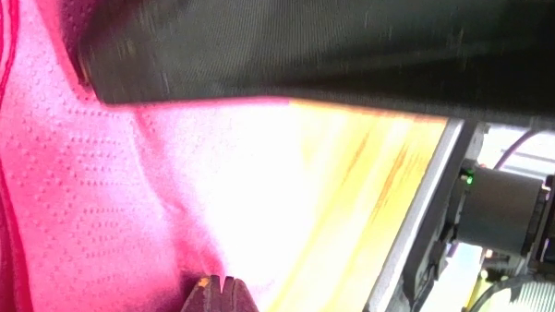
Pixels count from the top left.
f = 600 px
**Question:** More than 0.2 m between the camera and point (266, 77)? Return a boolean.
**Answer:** false

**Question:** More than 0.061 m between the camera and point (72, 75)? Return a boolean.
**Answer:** true

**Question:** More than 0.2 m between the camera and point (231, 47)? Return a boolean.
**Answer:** false

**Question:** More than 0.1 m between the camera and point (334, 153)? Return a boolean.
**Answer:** true

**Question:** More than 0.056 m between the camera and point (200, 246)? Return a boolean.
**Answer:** true

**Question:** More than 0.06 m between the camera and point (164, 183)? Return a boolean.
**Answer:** true

